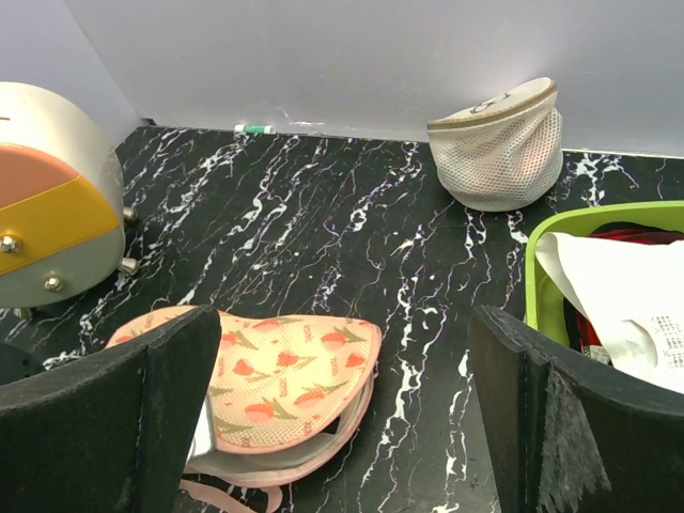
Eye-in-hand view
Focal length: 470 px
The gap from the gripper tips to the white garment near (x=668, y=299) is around 31.4 cm.
